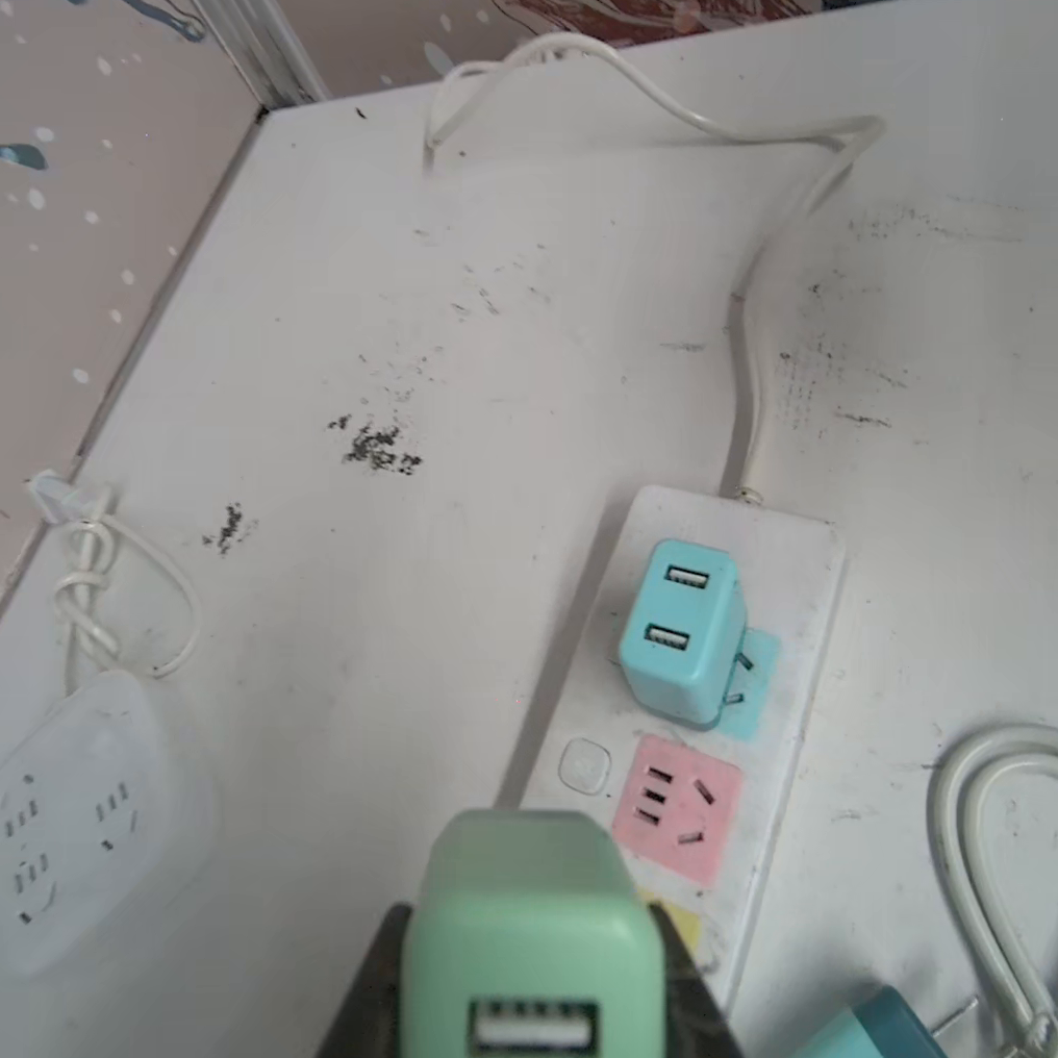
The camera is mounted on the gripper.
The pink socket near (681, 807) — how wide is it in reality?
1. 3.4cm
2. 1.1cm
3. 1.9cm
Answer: 1
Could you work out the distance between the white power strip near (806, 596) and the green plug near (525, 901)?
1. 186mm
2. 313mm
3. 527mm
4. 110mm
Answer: 1
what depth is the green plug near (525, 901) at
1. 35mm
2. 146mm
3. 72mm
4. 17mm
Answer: 3
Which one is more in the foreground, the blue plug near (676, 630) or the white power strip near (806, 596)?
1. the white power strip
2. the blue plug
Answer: 2
